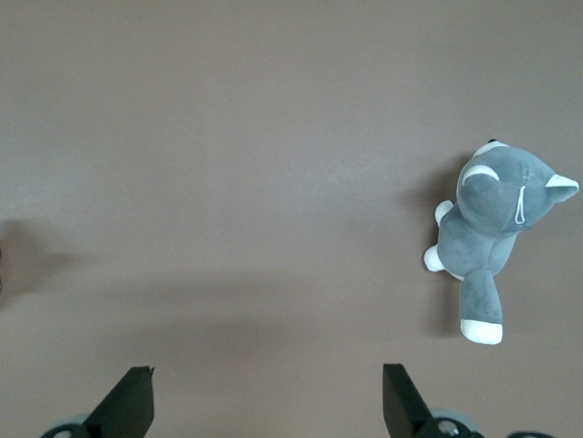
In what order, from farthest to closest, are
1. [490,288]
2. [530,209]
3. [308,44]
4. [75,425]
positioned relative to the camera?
[308,44] → [490,288] → [530,209] → [75,425]

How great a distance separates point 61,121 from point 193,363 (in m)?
0.43

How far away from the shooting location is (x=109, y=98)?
0.61 meters

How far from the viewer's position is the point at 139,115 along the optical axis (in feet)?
2.01

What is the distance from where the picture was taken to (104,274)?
2.017 feet

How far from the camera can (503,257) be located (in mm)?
538

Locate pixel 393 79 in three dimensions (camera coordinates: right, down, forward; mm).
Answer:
(161, -219, 615)

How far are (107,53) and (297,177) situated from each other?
0.35 meters

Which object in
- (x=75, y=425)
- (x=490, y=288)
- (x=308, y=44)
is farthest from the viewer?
(x=308, y=44)

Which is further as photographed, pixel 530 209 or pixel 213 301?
pixel 213 301

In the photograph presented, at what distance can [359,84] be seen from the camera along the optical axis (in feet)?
2.02

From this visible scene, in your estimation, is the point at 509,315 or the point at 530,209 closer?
the point at 530,209

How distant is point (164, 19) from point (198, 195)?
27.8 centimetres

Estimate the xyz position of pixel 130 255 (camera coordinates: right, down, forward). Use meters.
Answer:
(-0.254, 0.058, 0.615)

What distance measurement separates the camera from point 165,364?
617 millimetres

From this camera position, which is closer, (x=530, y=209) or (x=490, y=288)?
(x=530, y=209)

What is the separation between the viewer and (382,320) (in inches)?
24.36

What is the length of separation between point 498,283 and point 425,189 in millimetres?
193

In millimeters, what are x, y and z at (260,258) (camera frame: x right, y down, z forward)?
(-48, 63, 616)

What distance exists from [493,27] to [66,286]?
0.79m

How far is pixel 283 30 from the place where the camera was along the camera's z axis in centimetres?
61.3

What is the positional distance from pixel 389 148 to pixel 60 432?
58.1 cm

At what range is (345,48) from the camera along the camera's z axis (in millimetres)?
614
